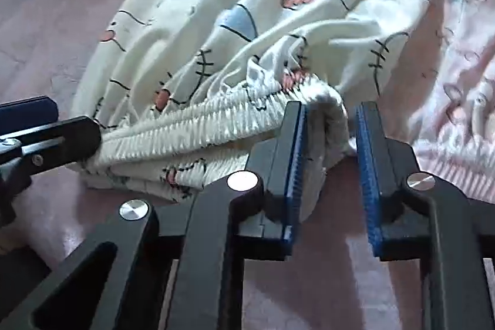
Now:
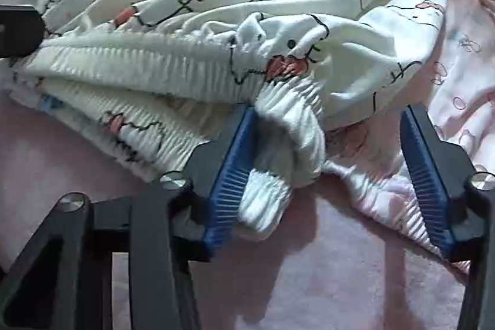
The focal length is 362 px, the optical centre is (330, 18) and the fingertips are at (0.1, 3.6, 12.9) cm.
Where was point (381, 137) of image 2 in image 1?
[395, 111]
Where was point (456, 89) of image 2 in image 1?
[466, 44]
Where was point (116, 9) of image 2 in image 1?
[149, 92]
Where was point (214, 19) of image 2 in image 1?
[226, 73]
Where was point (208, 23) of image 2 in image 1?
[223, 80]
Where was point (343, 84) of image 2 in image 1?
[338, 76]
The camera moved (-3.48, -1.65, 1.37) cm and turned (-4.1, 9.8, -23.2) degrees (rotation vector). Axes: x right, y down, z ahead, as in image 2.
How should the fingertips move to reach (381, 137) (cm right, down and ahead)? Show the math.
In image 1: (395, 111)
Lens distortion: small
With the camera's turn undone = (395, 111) rotated by (4.1, -9.8, 23.2) degrees = (298, 89)
Shift in x = 298 - 381 = -83 px
Pixels from centre = 298 - 330 = -32 px
Depth = (focal length · move right - pixels from centre · move ahead) / shift = (362 · (-3.48) - (-32) · 1.37) / (-83) = (-1259.76 - (-43.84)) / (-83) = -1215.92 / (-83) = 14.6 cm
Right of the camera ≈ 2.2 cm
Down from the camera ≈ 5.0 cm
From the fingertips = (right, down, depth) - fingertips = (2.2, 5.0, 14.6) - (0.1, 3.6, 12.9) = (2.1, 1.4, 1.7) cm
Between the fingers? maybe
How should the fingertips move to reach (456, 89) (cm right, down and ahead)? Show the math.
In image 1: (466, 44)
Lens distortion: small
With the camera's turn undone = (466, 44) rotated by (4.1, -9.8, 23.2) degrees = (385, 55)
Shift in x = 385 - 456 = -71 px
Pixels from centre = 385 - 330 = 55 px
Depth = (focal length · move right - pixels from centre · move ahead) / shift = (362 · (-3.48) - 55 · 1.37) / (-71) = (-1259.76 - 75.35) / (-71) = -1335.11 / (-71) = 18.8 cm
Right of the camera ≈ 7.0 cm
Down from the camera ≈ 3.9 cm
From the fingertips = (right, down, depth) - fingertips = (7.0, 3.9, 18.8) - (0.1, 3.6, 12.9) = (6.9, 0.3, 5.9) cm
Between the fingers? no
